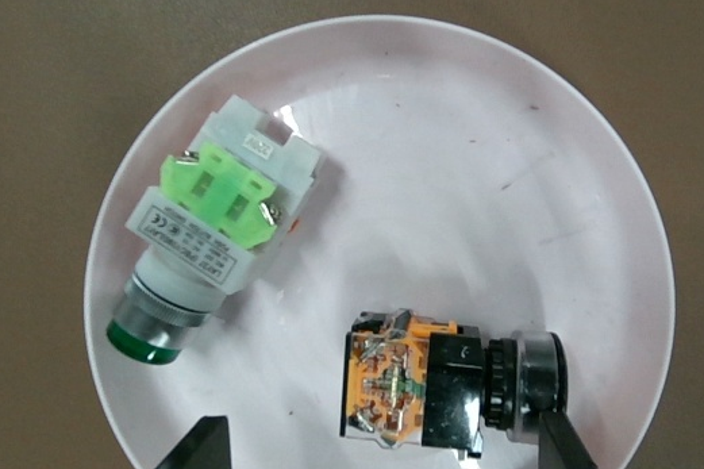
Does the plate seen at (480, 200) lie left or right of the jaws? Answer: right
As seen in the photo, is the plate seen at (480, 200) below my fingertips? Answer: no
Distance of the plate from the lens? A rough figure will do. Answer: about 177mm
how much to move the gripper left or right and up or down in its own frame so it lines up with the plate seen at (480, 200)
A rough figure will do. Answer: 30mm right / 70mm up
